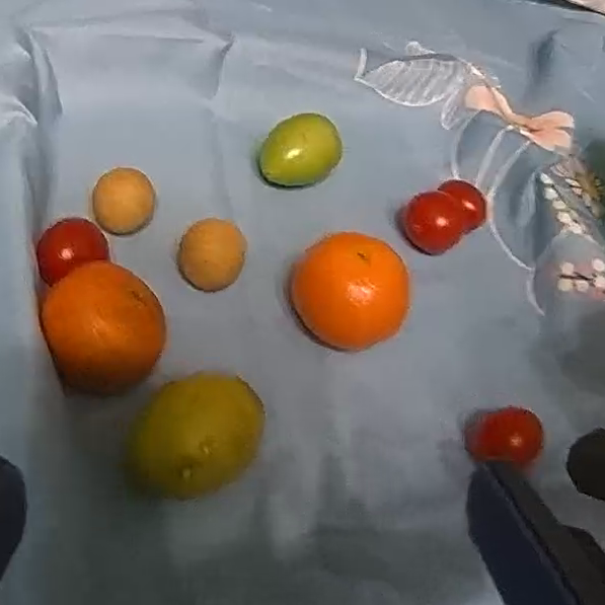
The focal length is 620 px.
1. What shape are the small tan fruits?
Round, like little balls
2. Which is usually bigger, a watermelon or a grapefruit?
A watermelon
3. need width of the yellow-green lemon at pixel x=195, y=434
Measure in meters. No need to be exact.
Roughly 0.04 meters.
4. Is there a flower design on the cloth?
Yes, there is
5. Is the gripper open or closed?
The gripper is open.
